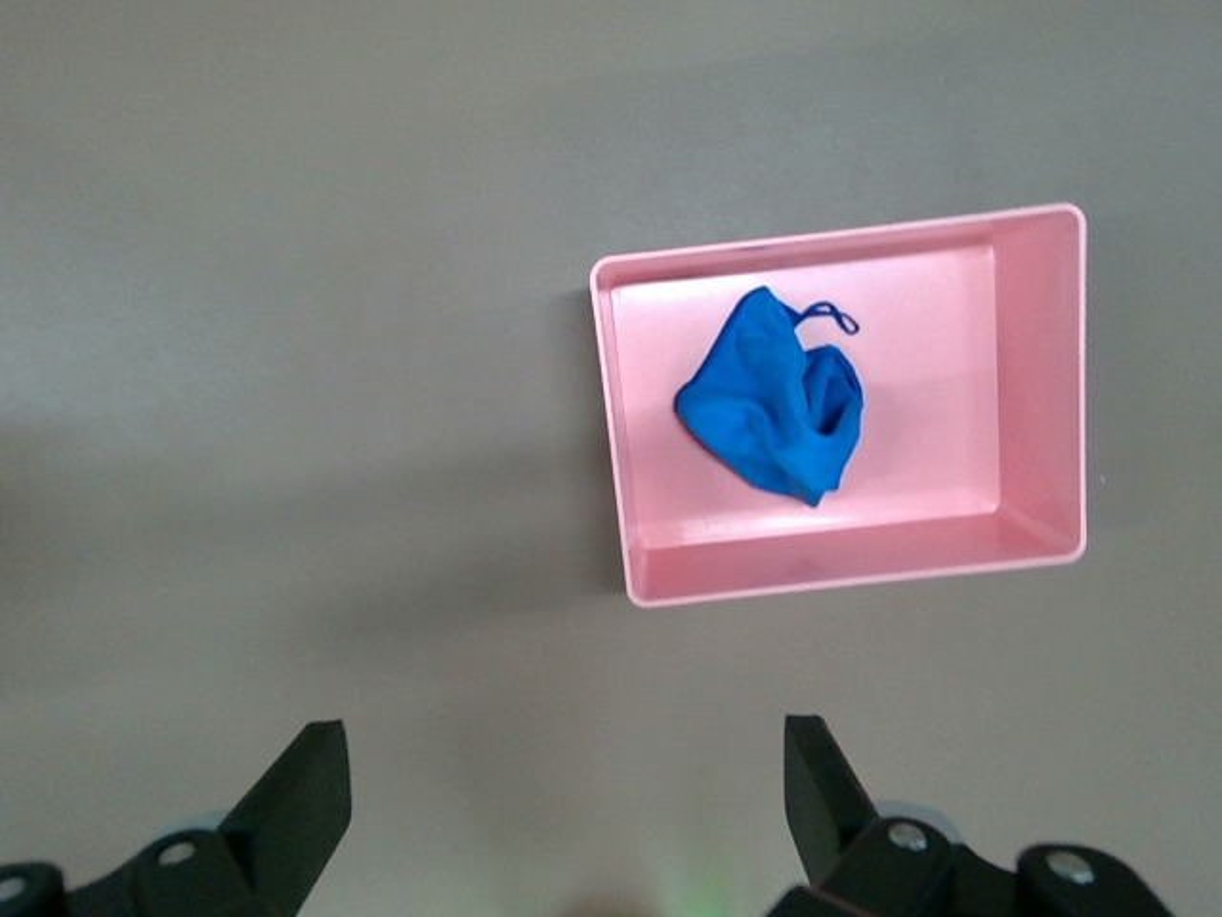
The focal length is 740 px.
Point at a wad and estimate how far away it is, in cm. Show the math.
Pixel: (774, 415)
Opposite edges: (736, 472), (842, 313)
Size in pixels = √((842 - 736)² + (472 - 313)²) = 191 px
Physical size ≈ 15.1 cm
Depth = focal length · physical size / size in pixels = 740 · 15.1 / 191 = 58.5 cm
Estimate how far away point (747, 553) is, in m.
0.589
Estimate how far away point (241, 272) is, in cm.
58.1
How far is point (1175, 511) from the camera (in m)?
0.602
